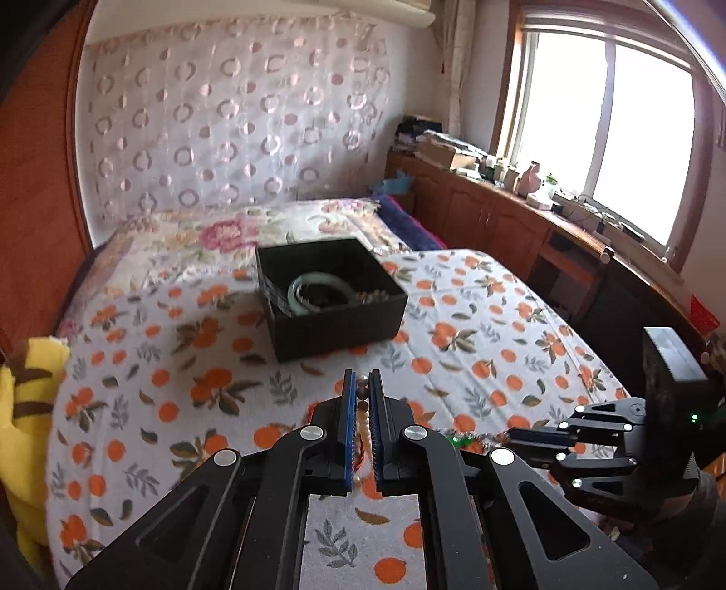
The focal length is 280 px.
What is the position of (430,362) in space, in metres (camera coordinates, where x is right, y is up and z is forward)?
(0.069, -0.054, 0.272)

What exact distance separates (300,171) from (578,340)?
2.070 m

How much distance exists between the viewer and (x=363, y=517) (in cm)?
15.1

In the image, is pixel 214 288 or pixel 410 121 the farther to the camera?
pixel 410 121

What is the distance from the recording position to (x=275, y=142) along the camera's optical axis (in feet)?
5.491

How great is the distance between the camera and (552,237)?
1094 millimetres

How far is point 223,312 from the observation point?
28.8cm

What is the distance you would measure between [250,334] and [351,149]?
207.8cm

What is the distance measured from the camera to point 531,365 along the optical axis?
0.281 meters

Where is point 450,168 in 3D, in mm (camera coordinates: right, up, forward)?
(568, 905, 1571)

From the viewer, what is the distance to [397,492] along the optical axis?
0.068m

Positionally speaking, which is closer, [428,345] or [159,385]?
[159,385]

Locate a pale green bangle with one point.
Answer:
[313,291]

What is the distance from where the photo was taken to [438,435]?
79 mm

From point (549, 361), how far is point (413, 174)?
6.315 ft

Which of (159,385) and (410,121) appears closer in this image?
(159,385)

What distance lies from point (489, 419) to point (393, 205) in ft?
4.387

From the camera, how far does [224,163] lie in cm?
159.9
